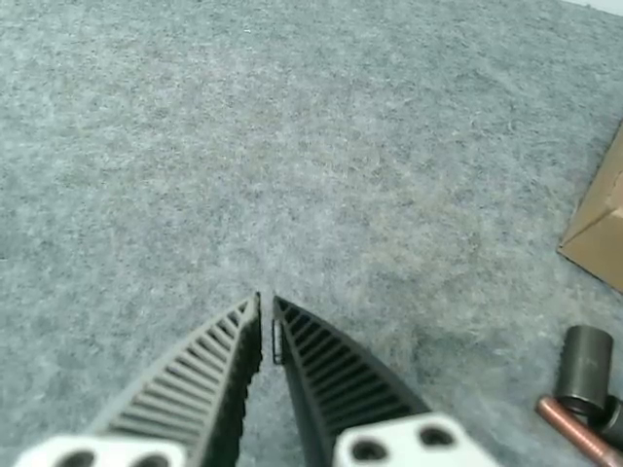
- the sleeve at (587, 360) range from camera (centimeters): 17.1
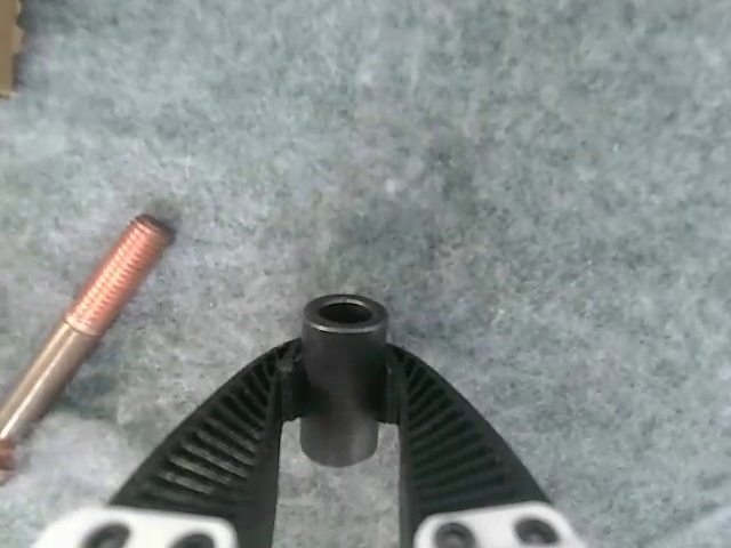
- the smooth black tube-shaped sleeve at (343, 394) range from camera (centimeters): 10.9
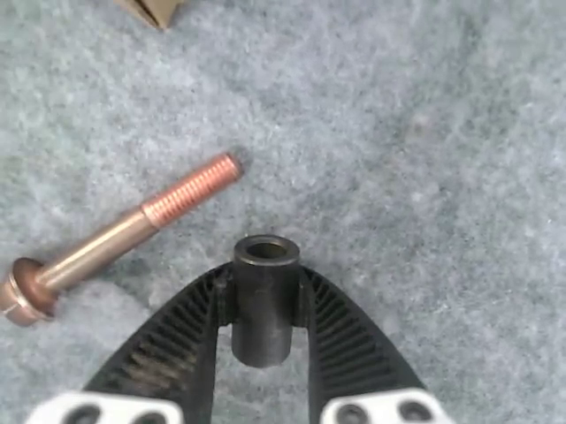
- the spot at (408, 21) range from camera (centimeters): 12.3
